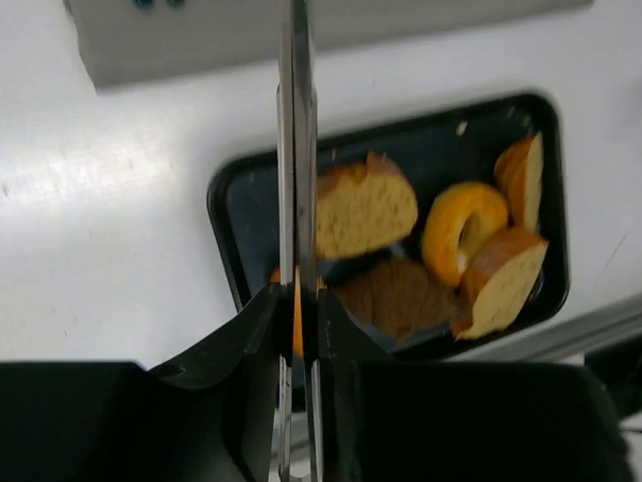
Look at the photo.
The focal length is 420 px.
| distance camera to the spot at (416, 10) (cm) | 35.2 |
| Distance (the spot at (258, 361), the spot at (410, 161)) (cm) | 33.0 |
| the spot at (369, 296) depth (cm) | 36.2 |
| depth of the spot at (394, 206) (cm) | 36.8 |
